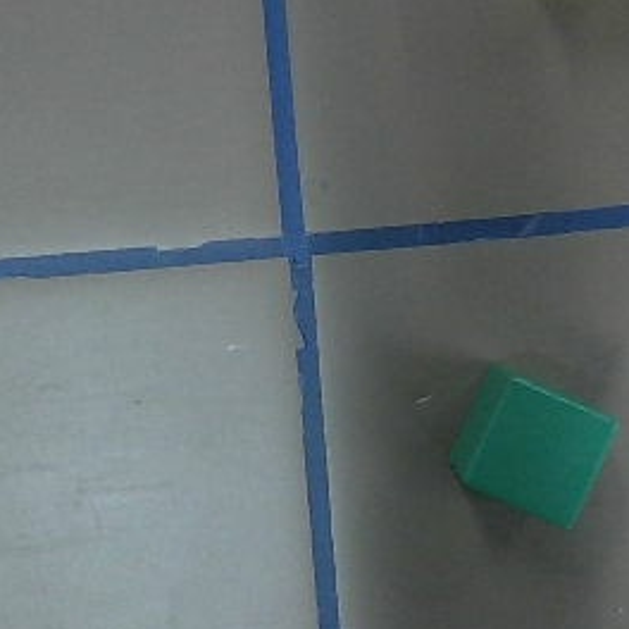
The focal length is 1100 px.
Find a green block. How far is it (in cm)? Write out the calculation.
Location: (532, 446)
Edges: (469, 419), (597, 477)
Apparent size = sqrt((597 - 469)^2 + (477 - 419)^2) = 141 px
True size: about 5.6 cm
Distance from the camera = focal length * true size / apparent size = 1100 * 5.6 / 141 = 43.7 cm
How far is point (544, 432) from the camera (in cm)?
44.7
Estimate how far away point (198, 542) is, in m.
0.510
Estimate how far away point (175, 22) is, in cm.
48.4
